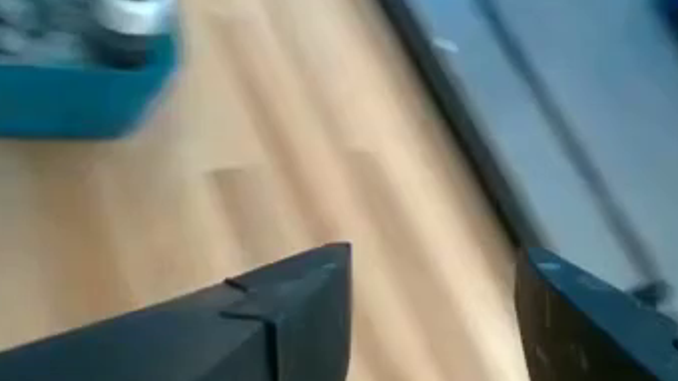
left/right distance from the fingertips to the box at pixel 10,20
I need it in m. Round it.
I'd say 0.20 m to the left.
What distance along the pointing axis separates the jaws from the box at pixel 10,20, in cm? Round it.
Around 24 cm forward.
